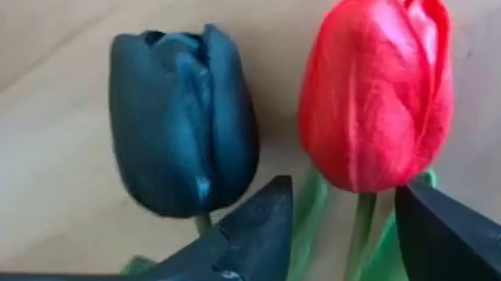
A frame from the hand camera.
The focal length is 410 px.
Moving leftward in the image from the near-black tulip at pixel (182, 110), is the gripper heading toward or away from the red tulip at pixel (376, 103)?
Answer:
Away from.
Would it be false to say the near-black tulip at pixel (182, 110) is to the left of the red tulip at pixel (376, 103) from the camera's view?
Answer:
No.
